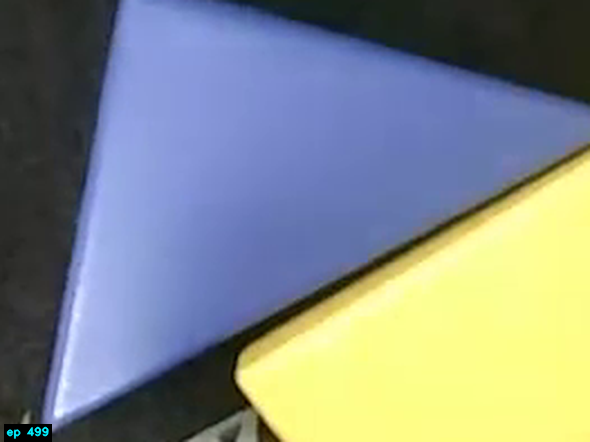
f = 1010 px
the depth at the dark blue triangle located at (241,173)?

10.3 cm

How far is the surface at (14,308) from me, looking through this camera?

11.9 cm

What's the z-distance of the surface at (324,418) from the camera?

11.1 cm

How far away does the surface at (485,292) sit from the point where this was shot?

10.7 cm

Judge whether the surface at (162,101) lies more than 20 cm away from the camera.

no

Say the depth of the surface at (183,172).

10.3 cm

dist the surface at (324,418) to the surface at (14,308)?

3.8 cm

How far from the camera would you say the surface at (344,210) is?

10.3 cm

